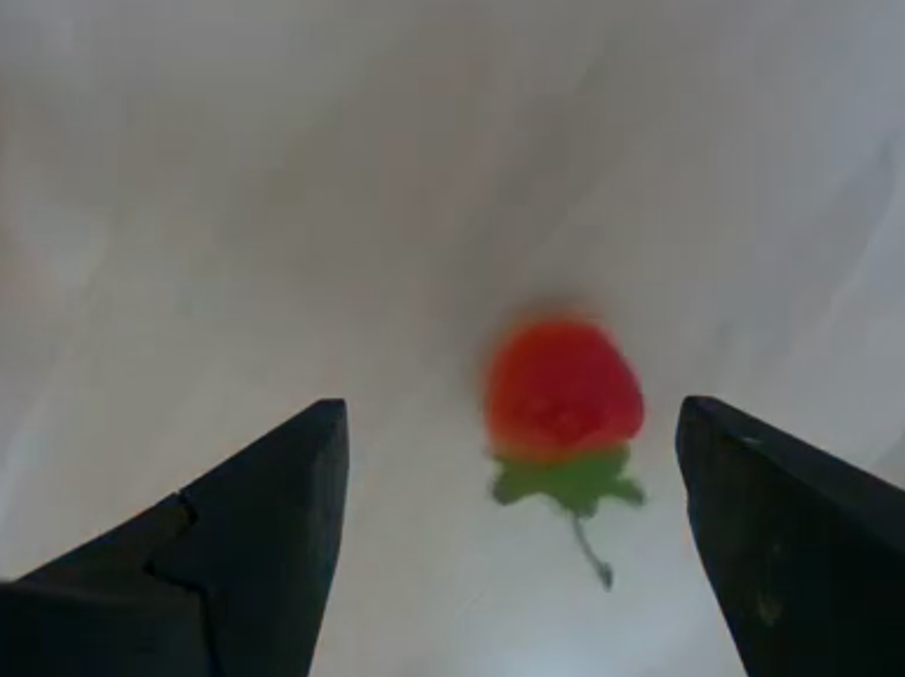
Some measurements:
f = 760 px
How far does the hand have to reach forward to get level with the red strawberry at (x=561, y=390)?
roughly 0.022 meters
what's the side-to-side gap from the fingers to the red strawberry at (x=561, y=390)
right 0.014 meters
